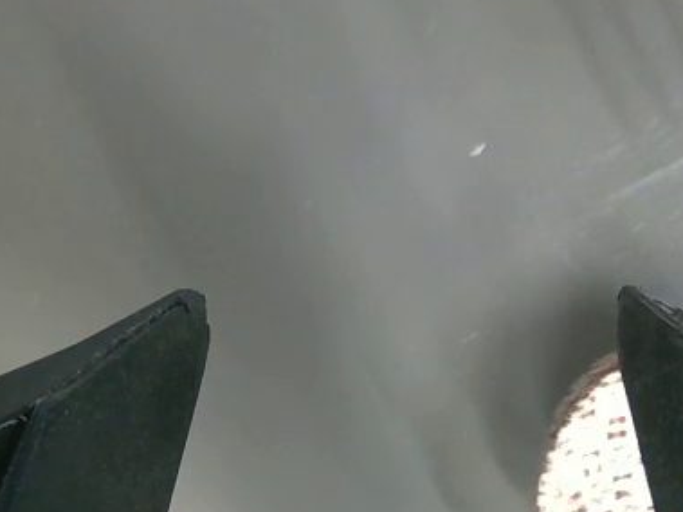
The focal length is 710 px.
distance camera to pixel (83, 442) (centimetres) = 10.0
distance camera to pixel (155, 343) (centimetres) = 12.5
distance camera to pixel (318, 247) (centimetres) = 27.5
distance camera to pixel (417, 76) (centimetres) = 26.0
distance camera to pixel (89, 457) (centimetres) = 10.2
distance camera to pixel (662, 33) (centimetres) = 25.2
